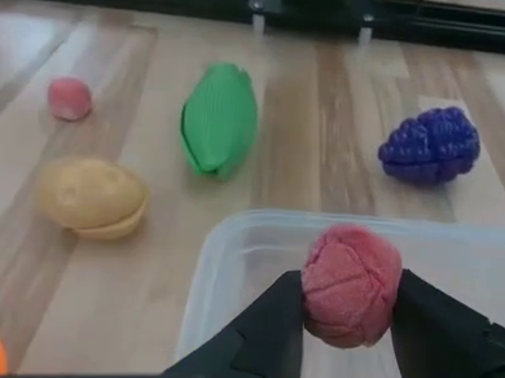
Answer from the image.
The pink ball-shaped toy: how wide in cm?
2.1 cm

What depth would a depth sensor at the camera report for the pink ball-shaped toy in cm?
9.1 cm

